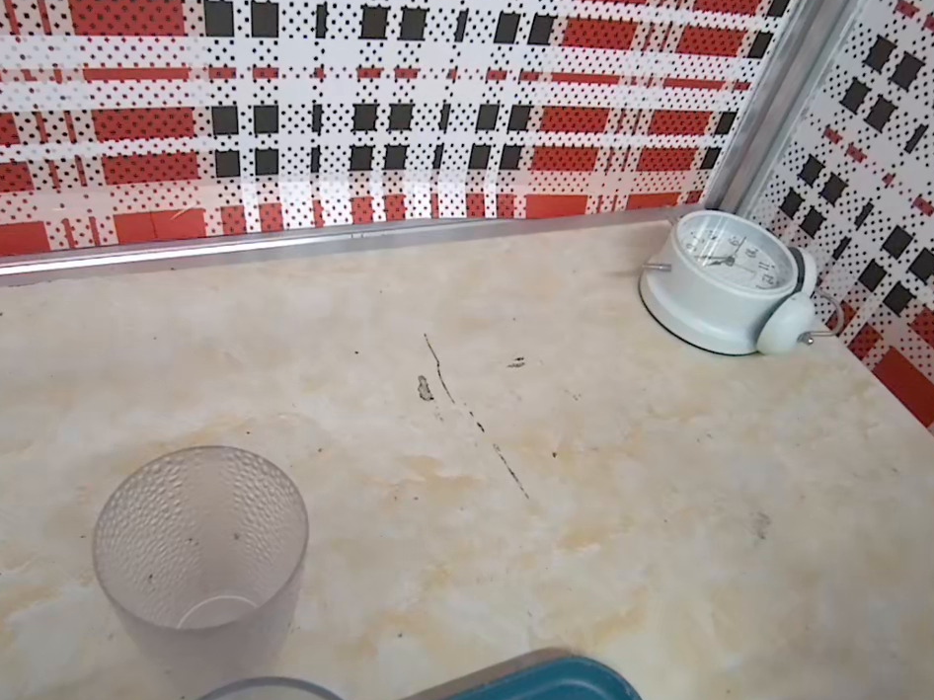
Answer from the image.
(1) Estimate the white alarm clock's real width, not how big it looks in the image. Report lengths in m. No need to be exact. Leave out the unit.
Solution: 0.12
